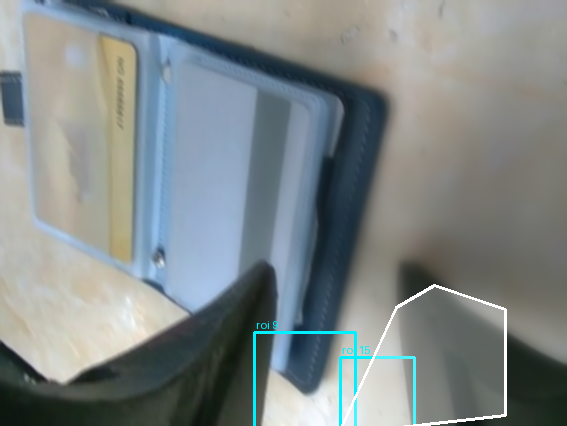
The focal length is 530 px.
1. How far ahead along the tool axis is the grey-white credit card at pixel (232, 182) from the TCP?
3.1 cm
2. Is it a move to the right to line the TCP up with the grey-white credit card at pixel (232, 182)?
No
